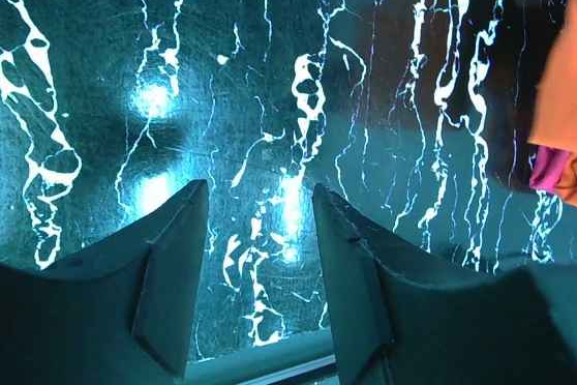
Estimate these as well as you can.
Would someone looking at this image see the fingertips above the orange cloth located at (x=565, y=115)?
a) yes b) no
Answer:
b)
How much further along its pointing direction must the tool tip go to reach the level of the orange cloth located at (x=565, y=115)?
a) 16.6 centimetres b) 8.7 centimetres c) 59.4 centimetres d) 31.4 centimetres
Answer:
a)
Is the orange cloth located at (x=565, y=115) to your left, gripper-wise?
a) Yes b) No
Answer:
b)
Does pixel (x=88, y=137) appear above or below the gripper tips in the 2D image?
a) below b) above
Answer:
b)
